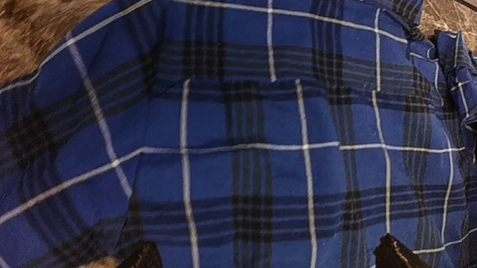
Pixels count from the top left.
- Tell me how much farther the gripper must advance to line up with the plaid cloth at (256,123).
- approx. 159 mm
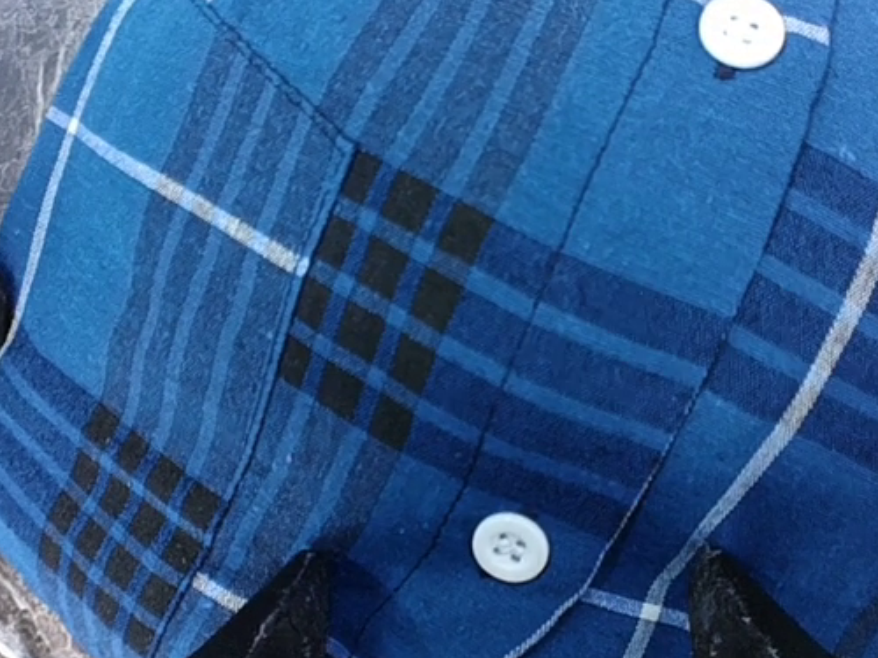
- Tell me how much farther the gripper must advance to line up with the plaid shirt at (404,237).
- approx. 22 mm
